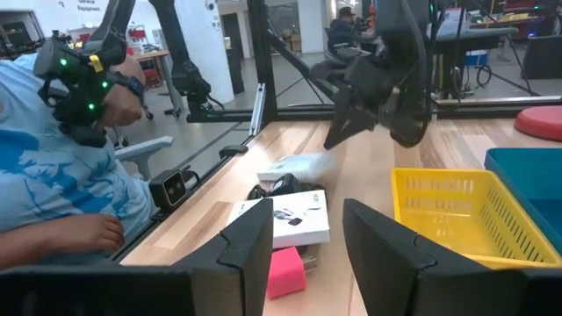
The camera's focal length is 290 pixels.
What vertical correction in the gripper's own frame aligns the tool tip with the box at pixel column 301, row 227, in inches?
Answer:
down: 4.5 in
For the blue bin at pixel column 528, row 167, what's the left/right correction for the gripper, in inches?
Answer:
right: 11.7 in
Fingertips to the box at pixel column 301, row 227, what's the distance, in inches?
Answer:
7.7 in
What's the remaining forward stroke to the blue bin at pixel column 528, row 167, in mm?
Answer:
235 mm
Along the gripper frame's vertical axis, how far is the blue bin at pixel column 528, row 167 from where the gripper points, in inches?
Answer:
down: 3.0 in
